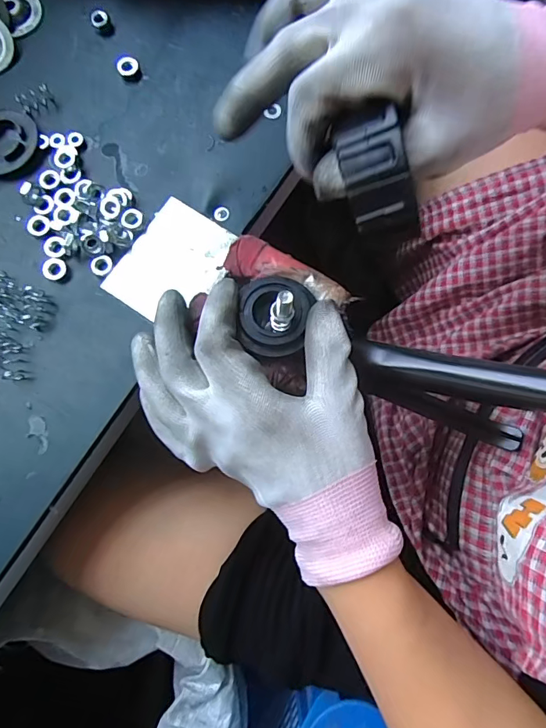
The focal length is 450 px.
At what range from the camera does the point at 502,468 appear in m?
0.298

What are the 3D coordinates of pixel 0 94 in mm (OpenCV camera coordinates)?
(-182, -180, 301)

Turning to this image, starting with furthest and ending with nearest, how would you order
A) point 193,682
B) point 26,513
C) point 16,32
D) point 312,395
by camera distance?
1. point 193,682
2. point 16,32
3. point 26,513
4. point 312,395

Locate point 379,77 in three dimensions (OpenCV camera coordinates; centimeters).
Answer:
(4.2, -11.3, 17.7)

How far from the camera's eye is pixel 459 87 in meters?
0.181

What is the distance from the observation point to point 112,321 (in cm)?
27.5

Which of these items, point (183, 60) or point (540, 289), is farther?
point (540, 289)

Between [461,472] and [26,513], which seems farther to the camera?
[461,472]

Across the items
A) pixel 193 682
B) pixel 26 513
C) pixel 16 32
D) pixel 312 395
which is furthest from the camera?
pixel 193 682

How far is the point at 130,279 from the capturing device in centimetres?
27.8

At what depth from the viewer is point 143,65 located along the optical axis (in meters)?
0.310

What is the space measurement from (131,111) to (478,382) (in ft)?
0.910

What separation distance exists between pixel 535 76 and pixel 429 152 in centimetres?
4.9

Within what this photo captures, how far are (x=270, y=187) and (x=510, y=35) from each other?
0.493ft

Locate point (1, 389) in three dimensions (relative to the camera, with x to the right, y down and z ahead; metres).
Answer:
(-0.161, 0.015, 0.268)

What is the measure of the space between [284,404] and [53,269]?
0.174m

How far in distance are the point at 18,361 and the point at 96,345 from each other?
46mm

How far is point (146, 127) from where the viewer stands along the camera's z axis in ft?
0.988

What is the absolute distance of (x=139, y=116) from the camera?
11.90 inches

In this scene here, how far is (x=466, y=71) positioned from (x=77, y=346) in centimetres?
24.1

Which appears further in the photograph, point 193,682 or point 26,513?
point 193,682

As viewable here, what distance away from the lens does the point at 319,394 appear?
221 mm

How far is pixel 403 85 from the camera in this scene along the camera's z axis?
0.181 metres
